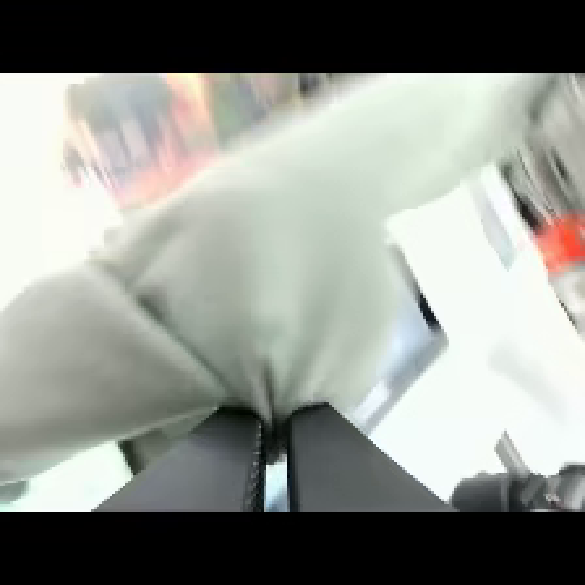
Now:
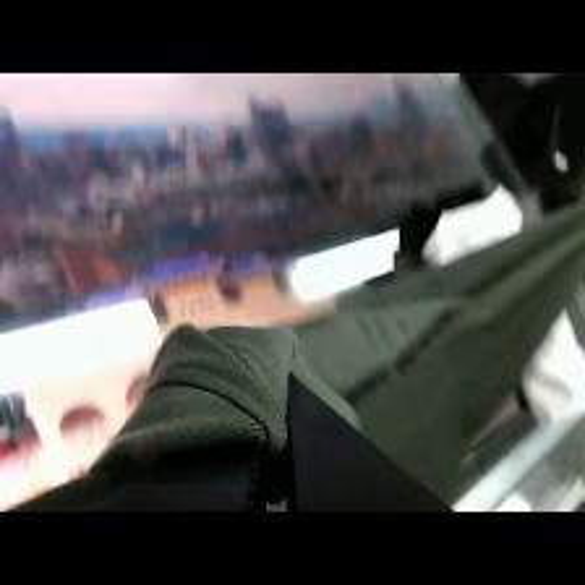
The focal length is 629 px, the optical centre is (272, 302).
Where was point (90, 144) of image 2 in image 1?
out of view
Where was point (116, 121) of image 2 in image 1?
out of view
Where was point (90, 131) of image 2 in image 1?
out of view
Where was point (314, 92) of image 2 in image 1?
out of view
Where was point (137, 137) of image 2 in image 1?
out of view
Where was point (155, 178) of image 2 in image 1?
out of view
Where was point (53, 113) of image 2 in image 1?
out of view
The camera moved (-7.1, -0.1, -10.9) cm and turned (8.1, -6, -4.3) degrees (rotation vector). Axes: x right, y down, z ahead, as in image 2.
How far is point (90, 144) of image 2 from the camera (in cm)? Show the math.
Match in image 1: out of view, so can't triangulate
Estimated depth: about 62.7 cm
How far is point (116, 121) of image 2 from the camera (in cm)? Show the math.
Match in image 1: out of view, so can't triangulate
Estimated depth: about 65.8 cm
